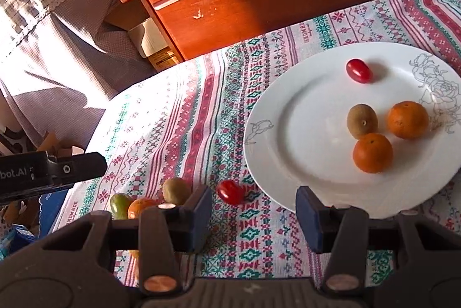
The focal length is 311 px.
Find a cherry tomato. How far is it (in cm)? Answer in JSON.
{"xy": [358, 69], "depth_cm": 28.2}
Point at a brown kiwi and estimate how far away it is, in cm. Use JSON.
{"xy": [362, 120], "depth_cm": 23.2}
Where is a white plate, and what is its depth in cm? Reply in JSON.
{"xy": [297, 131], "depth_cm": 28.1}
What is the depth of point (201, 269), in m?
0.223
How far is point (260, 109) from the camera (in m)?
0.308
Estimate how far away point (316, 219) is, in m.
0.095
